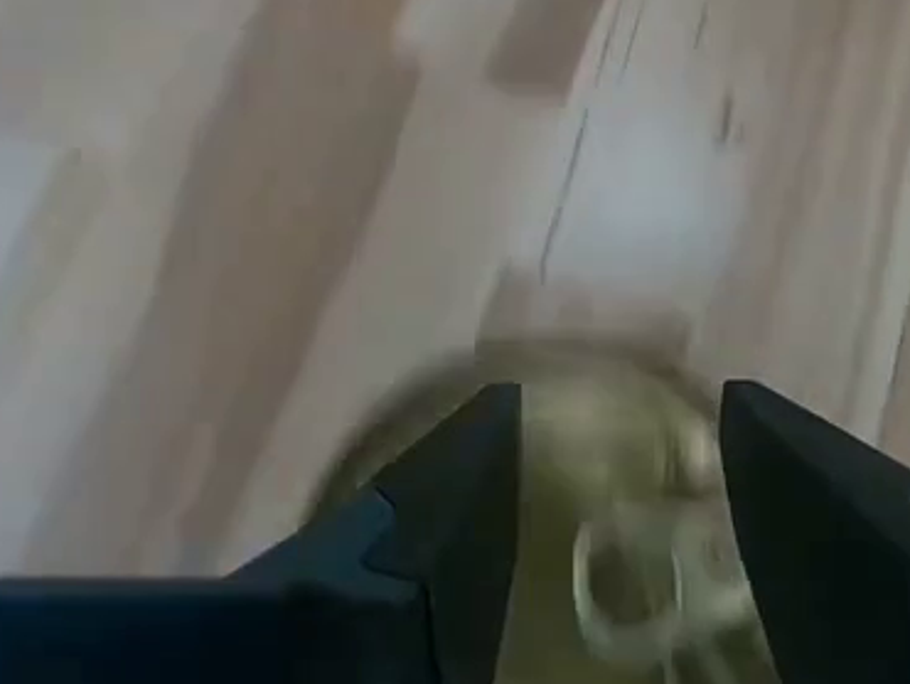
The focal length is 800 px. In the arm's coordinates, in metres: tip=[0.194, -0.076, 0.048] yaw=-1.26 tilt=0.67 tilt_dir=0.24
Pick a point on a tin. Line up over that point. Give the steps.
Tin: pixel (613, 535)
Going straight down, the gripper lands at: (595, 462)
Offset right in the picture: about 0.004 m
Offset up in the picture: about -0.015 m
Picture right, in the arm's axes = (cos(yaw), sin(yaw)) = (cos(-1.26), sin(-1.26)) = (0.306, -0.952)
Picture up, in the arm's axes = (-sin(yaw), cos(yaw)) = (0.952, 0.306)
Move = offset right * picture right + offset up * picture up = 0.004 * (0.306, -0.952) + (-0.015) * (0.952, 0.306) = (-0.013, -0.008) m
Target = tip + move = (0.194, -0.076) + (-0.013, -0.008) = (0.181, -0.084) m
Distance to move = sqrt((-0.013)^2 + (-0.008)^2) = 0.015 m
Lined up already (within 0.02 m)? 0.015 < 0.02, so yes
